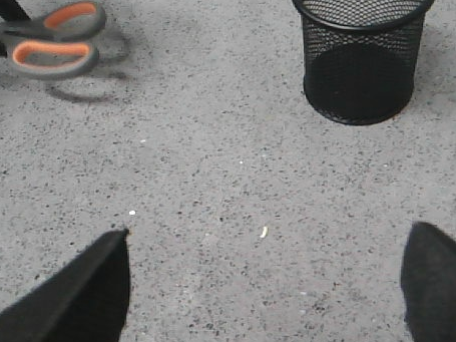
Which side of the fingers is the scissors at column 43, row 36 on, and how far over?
That's 0.173 m left.

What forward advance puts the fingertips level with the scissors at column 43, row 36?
About 0.291 m.

